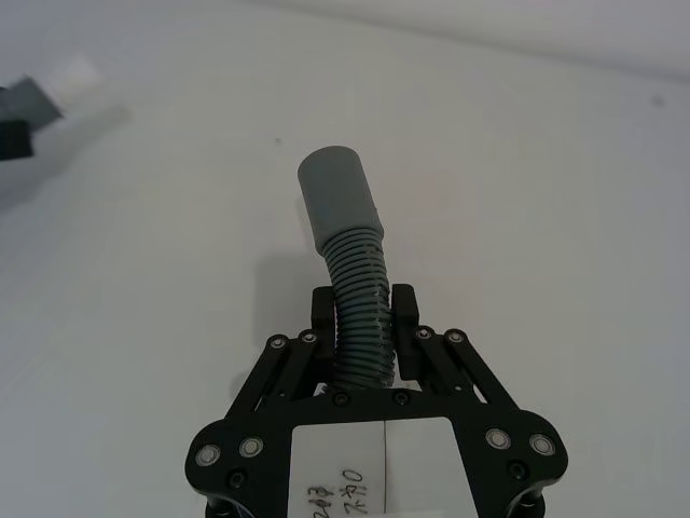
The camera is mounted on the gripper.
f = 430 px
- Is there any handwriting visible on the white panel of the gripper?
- Yes, there are some dark handwritten marks on the white panel.
- how much further back is the spot at (70, 335) compared to the spot at (223, 430)
Give it in millimetres.
- 77mm
- Tell me the distance from the camera to the wide-collared hose located at (337, 198). Give it in millimetres.
- 171mm
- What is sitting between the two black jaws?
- A ribbed grey-green hose is between the two black jaws.
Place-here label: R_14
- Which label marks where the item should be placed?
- R_14
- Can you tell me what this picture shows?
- A black gripper with a white panel holds a ribbed grey-green hose with a smooth end over a plain pale surface, with a blurry grey and black object off to the left.
